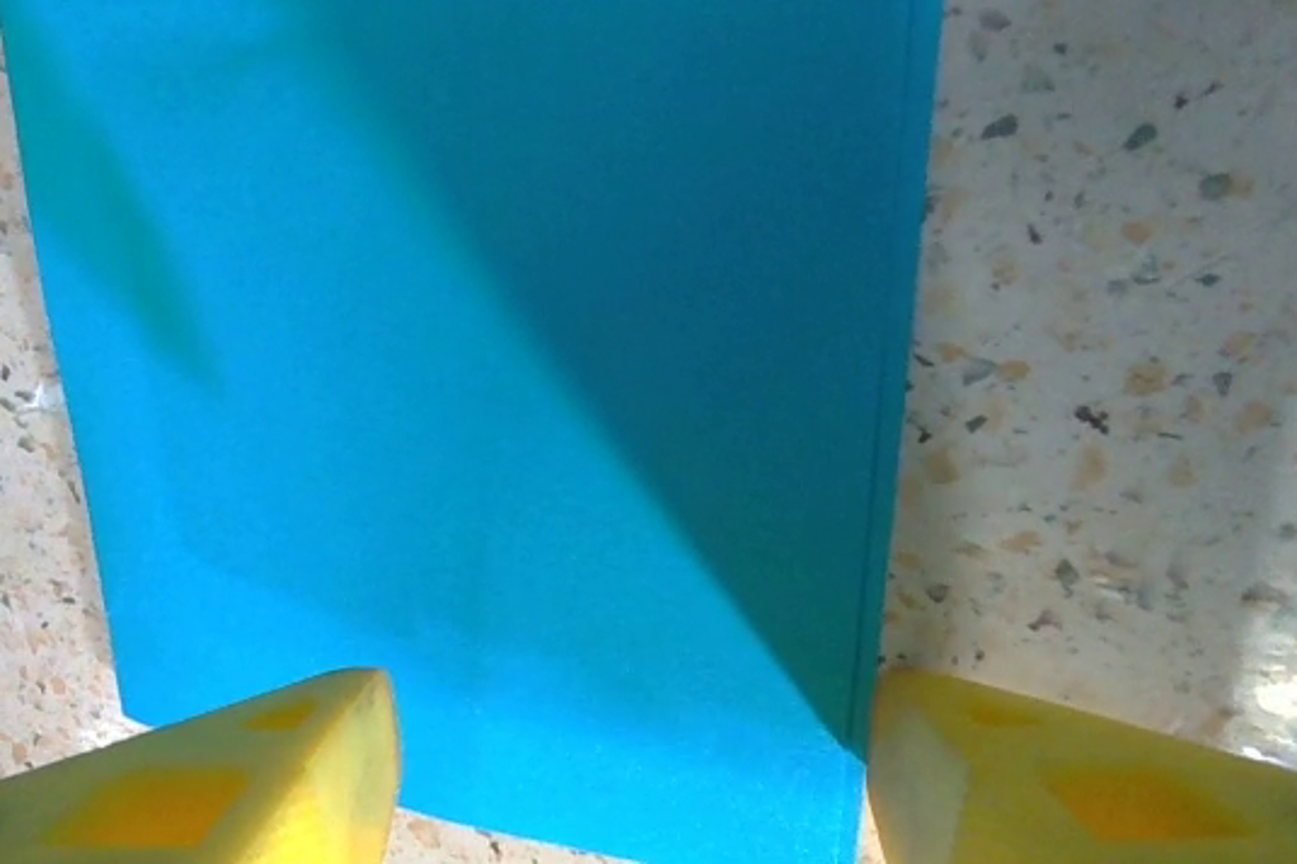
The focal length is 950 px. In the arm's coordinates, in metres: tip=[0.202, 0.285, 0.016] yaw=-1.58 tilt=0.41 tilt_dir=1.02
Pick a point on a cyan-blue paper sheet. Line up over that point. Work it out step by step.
Cyan-blue paper sheet: at (473, 119)
Where the gripper would land: (655, 679)
Error right in the image ≈ -0.017 m
Error up in the image ≈ 0.057 m
Image right, in the arm's axes = (cos(yaw), sin(yaw)) = (cos(-1.58), sin(-1.58)) = (-0.009, -1.000)
Image up, in the arm's axes = (-sin(yaw), cos(yaw)) = (1.000, -0.009)
Move = error right × image right + error up × image up = -0.017 × (-0.009, -1.000) + 0.057 × (1.000, -0.009) = (0.057, 0.016) m
New position = tip + move = (0.202, 0.285) + (0.057, 0.016) = (0.259, 0.301) m
Distance to move = √(0.057² + 0.016²) = 0.059 m
Lined up to begin with (within 0.02 m)? 0.059 ≥ 0.02, so no
